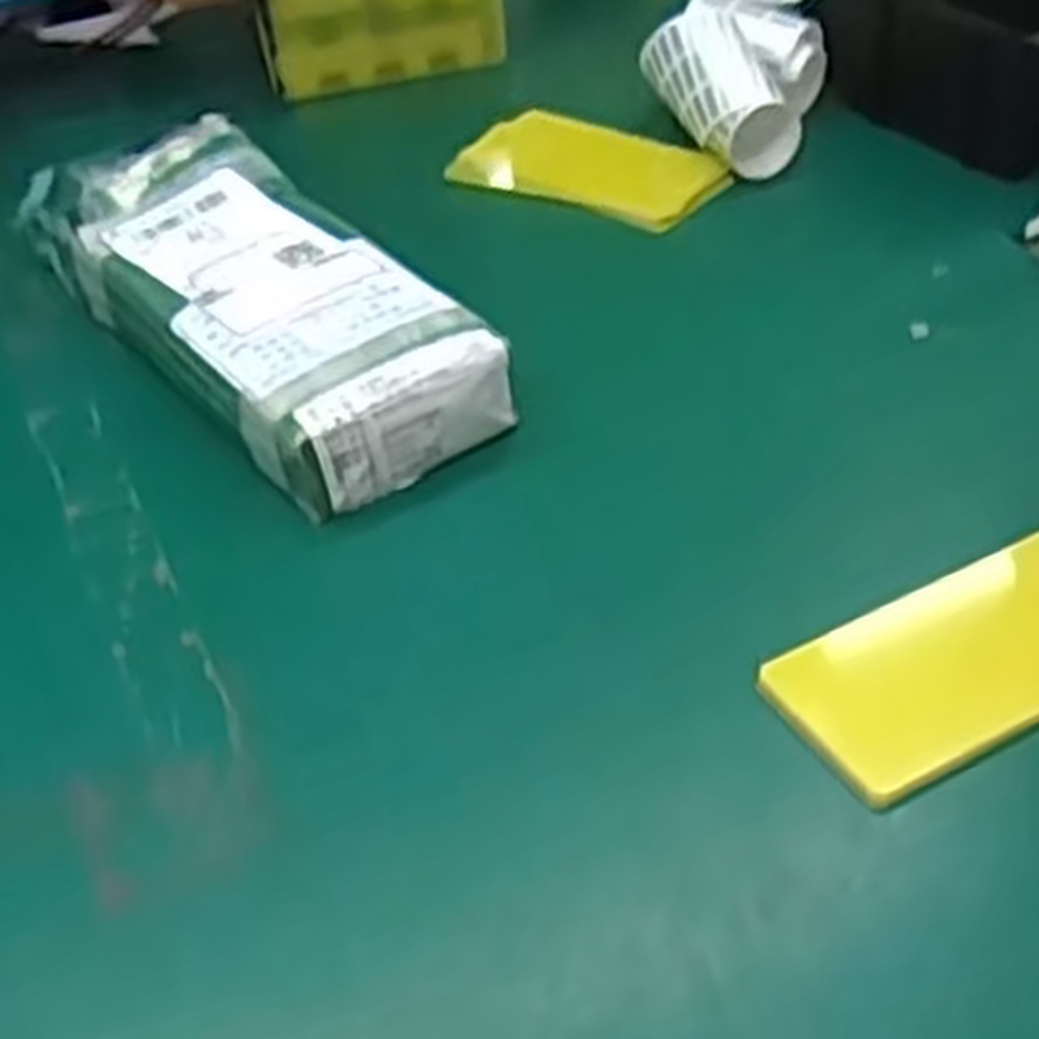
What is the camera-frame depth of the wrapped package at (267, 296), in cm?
65.2
